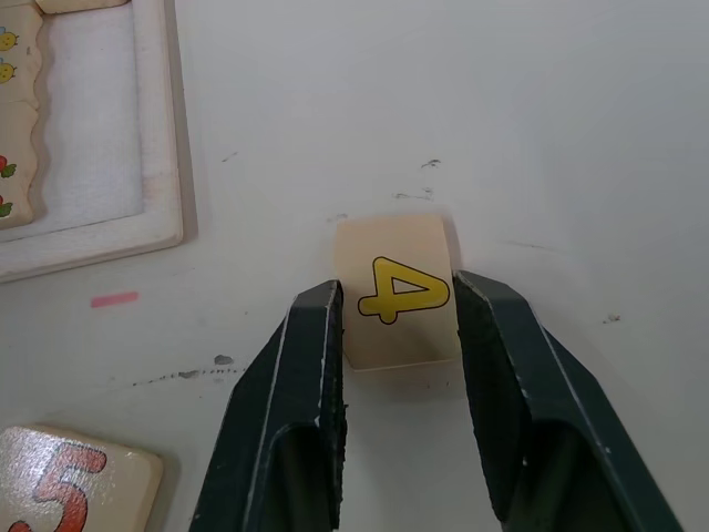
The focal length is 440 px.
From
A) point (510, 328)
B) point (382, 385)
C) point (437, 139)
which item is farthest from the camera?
point (437, 139)

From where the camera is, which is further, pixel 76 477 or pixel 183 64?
pixel 183 64

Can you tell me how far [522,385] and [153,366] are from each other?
79mm

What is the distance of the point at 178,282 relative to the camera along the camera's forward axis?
0.342ft

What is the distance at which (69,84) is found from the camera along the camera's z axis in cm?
12.0

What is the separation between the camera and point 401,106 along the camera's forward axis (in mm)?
119

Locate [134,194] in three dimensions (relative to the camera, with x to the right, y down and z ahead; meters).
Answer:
(-0.056, -0.018, 0.110)

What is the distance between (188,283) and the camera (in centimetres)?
10.4

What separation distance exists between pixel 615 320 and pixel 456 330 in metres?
0.04

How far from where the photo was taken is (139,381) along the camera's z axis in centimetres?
9.7

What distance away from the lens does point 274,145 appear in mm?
115

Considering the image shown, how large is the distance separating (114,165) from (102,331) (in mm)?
43

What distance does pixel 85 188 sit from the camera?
0.11m

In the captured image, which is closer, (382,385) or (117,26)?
(382,385)

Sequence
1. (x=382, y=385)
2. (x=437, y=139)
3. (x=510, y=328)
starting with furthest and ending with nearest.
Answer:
1. (x=437, y=139)
2. (x=382, y=385)
3. (x=510, y=328)

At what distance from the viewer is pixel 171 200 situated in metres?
0.11

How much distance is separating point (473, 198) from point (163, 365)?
0.09 m

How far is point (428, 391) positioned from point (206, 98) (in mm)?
97

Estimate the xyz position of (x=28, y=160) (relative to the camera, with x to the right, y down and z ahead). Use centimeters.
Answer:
(-8.5, -2.7, 11.1)

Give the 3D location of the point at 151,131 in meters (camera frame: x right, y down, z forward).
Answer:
(-0.054, -0.036, 0.115)

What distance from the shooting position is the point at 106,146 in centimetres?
11.4

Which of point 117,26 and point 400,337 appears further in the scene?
point 117,26

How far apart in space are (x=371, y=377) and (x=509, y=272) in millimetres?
41
